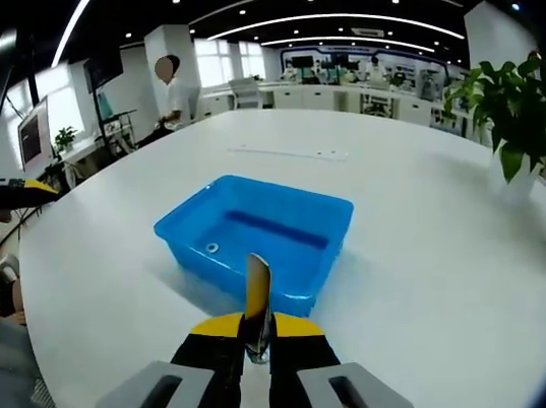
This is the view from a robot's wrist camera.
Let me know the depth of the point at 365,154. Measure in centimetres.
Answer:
Around 43.9 centimetres.
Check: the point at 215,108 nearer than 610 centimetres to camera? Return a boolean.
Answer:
True
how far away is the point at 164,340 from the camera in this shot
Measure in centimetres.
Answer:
Around 14.0 centimetres.
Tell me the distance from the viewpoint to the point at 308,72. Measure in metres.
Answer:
Around 4.441 metres.
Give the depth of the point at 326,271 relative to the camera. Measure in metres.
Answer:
Around 0.138 metres.
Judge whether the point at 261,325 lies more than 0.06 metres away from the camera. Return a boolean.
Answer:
True
